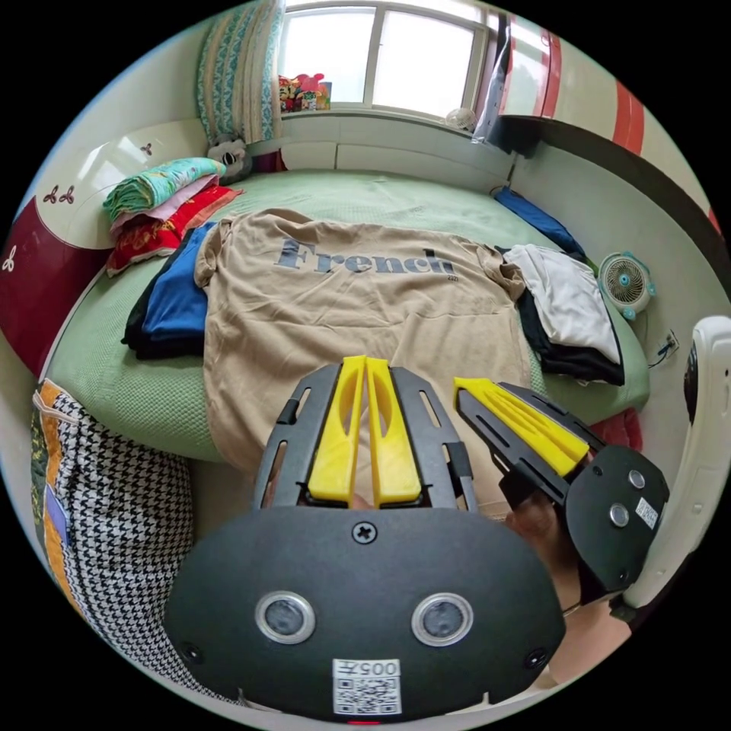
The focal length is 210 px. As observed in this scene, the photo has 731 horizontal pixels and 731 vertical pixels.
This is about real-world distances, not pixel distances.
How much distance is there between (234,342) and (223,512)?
1.949 ft

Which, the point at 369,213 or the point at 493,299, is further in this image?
the point at 369,213

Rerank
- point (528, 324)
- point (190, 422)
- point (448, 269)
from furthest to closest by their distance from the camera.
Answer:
point (448, 269) → point (528, 324) → point (190, 422)

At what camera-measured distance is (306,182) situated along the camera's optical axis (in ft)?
2.668

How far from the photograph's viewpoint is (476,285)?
0.393m

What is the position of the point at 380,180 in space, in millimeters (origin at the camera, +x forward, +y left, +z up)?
(921, -76, 1072)

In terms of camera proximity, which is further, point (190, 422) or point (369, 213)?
point (369, 213)

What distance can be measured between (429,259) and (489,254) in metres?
0.183

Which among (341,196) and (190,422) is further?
(341,196)

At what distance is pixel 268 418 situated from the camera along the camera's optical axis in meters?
0.246

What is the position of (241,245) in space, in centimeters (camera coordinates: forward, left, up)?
(31.5, 23.2, 23.1)

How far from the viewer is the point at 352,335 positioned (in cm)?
30.6

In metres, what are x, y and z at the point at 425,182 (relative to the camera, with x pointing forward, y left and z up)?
(1.026, -0.376, 1.206)

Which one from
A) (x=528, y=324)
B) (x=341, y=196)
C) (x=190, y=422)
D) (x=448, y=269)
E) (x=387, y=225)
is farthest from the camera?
(x=341, y=196)

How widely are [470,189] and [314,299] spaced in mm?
1663

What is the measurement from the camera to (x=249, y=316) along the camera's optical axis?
272 millimetres

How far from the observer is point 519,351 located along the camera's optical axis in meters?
0.305

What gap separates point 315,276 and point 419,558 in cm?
39.7

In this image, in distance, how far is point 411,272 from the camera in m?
0.395

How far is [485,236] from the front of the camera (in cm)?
56.2

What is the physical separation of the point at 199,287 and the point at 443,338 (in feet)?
1.315

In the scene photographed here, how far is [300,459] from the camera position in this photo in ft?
0.234

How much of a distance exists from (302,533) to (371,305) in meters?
0.331
